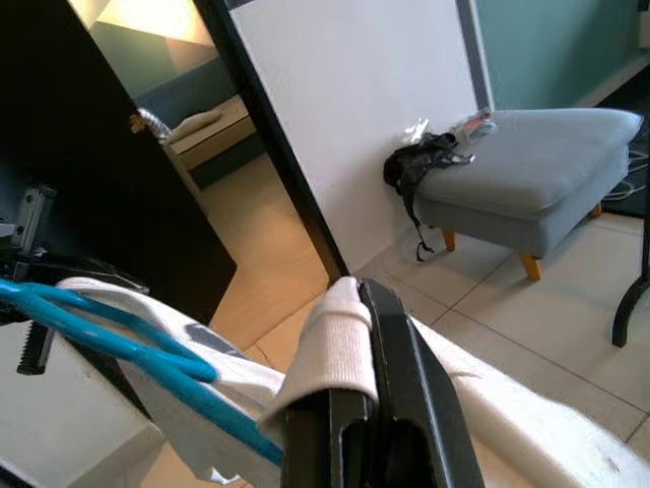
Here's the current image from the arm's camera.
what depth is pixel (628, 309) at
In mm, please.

917

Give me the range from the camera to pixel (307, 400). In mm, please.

64

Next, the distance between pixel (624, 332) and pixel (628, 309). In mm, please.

63

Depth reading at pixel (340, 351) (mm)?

69

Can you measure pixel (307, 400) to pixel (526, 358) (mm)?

1110

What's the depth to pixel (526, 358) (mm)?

1016

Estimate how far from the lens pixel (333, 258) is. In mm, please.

1357

